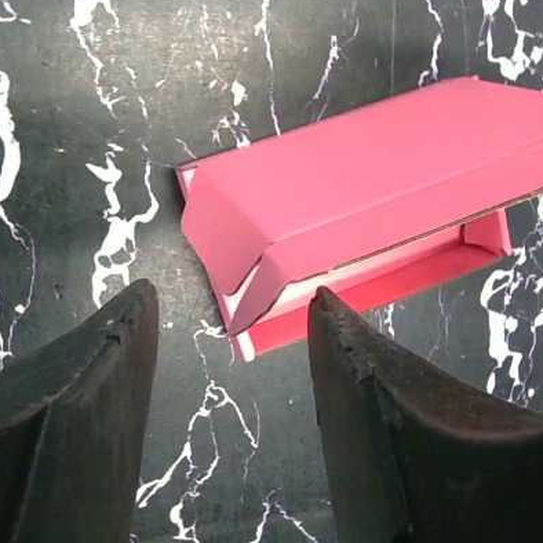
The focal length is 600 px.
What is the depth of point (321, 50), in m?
0.250
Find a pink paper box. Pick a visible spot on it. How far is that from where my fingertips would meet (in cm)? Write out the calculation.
Where the fingertips would meet: pixel (230, 289), depth ≈ 14.9 cm
Pink paper box: pixel (354, 206), depth ≈ 16.3 cm
Forward = object depth − fingertip depth = 16.3 − 14.9 = 1.4 cm
Right of the fingertips ≈ 3.4 cm
Down from the fingertips ≈ -2.1 cm
Straight-line distance = √(forward² + right² + down²) = √(1.4² + 3.4² + (-2.1)²) = 4.2 cm
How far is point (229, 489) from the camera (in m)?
0.278
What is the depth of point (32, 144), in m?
0.228
